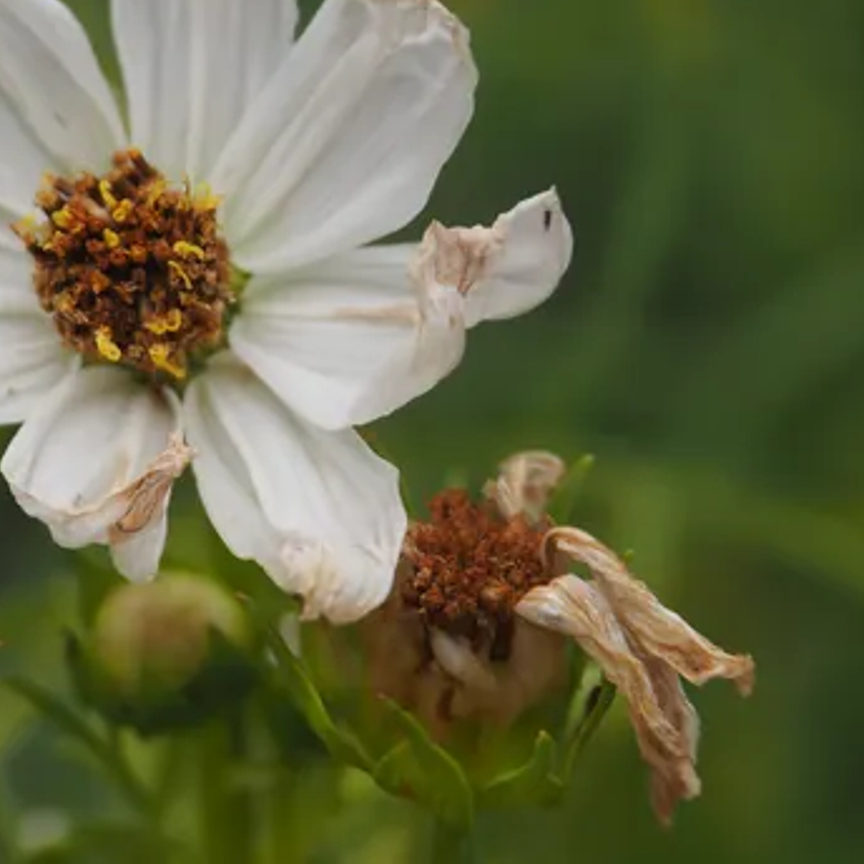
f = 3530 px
Distance between the white flower at (x=124, y=232) and the flower disc florets at (x=131, y=267) please
Answer in metres. Answer in JSON. -> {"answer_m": 0.003}
From the camera, how far is the flower disc florets at (x=131, y=267)? Answer in metres. Answer in JSON. -> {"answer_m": 0.234}
Need depth of the white flower at (x=124, y=232) from the camera. Answer in metres. Answer in JSON. -> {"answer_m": 0.236}
